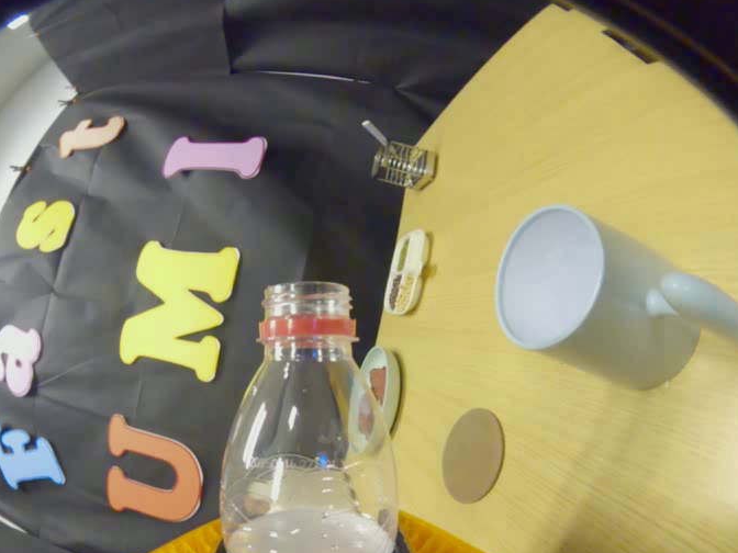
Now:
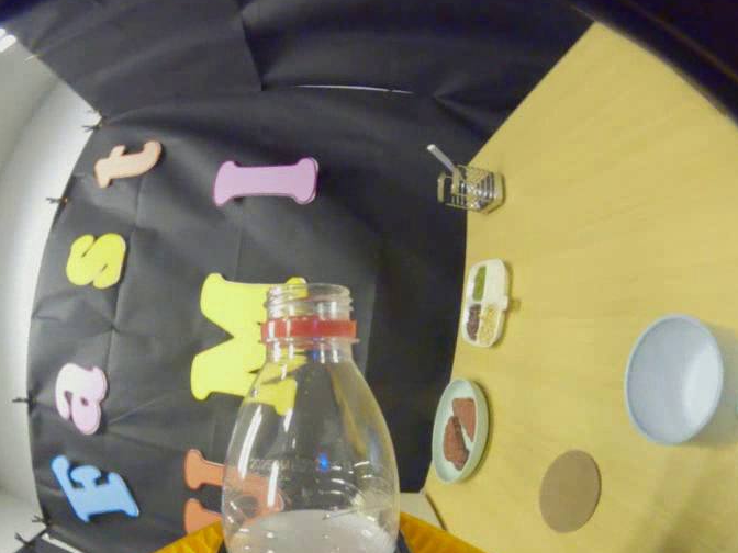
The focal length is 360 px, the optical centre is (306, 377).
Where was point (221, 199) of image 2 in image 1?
[169, 171]
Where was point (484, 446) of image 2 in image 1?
[395, 414]
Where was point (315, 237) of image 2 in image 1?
[252, 210]
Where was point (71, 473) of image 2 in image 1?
[2, 437]
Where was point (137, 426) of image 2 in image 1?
[66, 389]
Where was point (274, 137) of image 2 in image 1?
[229, 116]
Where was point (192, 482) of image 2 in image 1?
[115, 448]
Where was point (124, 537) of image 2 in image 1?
[51, 506]
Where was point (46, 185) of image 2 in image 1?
[13, 154]
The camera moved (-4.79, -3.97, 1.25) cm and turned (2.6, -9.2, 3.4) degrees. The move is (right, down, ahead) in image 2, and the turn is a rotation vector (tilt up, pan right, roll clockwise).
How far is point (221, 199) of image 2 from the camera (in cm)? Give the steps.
In image 1: (169, 171)
Lens distortion: too large to triangulate
Depth by eye: about 82.5 cm
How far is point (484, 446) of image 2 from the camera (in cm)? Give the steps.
In image 1: (395, 414)
Lens distortion: too large to triangulate
Depth by eye: about 46.9 cm
